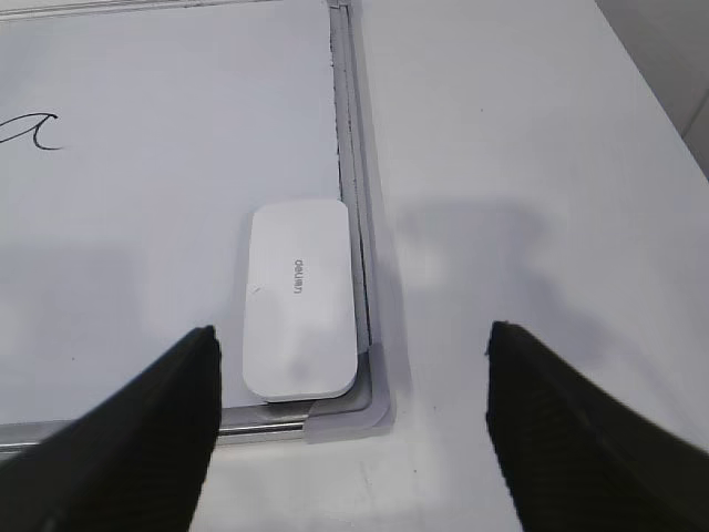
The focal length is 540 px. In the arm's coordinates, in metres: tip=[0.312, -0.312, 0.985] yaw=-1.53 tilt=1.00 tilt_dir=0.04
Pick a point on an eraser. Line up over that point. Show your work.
Eraser: pixel (301, 297)
Where the gripper would land: (347, 496)
Error right in the picture ~ -0.025 m
Error up in the picture ~ 0.096 m
Picture right, in the arm's axes = (cos(yaw), sin(yaw)) = (cos(-1.53), sin(-1.53)) = (0.041, -0.999)
Picture up, in the arm's axes = (-sin(yaw), cos(yaw)) = (0.999, 0.041)
Move = error right * picture right + error up * picture up = -0.025 * (0.041, -0.999) + 0.096 * (0.999, 0.041) = (0.095, 0.029) m
Goal = tip + move = (0.312, -0.312) + (0.095, 0.029) = (0.407, -0.283) m
Length of the move = sqrt(0.095**2 + 0.029**2) = 0.099 m
Lined up before moving (within 0.02 m)? 0.099 >= 0.02, so no
